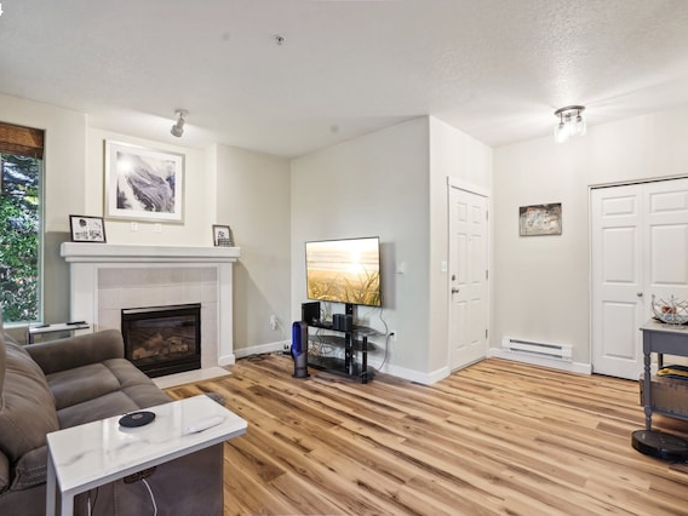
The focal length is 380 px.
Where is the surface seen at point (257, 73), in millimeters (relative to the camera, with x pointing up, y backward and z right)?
(1390, -2815, -654)

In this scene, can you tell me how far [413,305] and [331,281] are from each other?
1.03 meters

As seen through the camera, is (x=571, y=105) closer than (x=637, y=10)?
No

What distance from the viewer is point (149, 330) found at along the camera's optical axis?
3.86m

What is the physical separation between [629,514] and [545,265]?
112 inches

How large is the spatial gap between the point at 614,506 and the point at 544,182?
3305mm

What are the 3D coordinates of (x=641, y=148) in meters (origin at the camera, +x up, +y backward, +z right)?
(1.05, -3.68, 2.85)

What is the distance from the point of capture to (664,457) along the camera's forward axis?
2290 mm

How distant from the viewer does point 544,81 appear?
2975 mm

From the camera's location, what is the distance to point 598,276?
13.0 ft

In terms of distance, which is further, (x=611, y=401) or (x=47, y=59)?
(x=611, y=401)

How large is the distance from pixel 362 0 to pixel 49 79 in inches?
99.3

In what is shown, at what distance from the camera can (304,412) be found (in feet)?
9.76

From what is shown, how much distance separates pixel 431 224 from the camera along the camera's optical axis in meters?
3.66

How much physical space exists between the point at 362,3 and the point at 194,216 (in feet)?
10.9

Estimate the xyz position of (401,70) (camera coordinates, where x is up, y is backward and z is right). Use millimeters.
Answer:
(1398, -2819, 427)

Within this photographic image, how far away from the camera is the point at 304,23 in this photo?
7.35 feet

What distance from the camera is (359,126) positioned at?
3967 millimetres

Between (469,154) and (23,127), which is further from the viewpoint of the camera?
(469,154)

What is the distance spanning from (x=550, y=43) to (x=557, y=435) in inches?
103

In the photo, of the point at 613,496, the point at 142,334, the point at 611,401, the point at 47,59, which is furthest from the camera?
the point at 142,334

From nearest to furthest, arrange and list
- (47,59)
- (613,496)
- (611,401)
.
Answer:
(613,496)
(47,59)
(611,401)

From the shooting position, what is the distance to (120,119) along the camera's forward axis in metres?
3.68
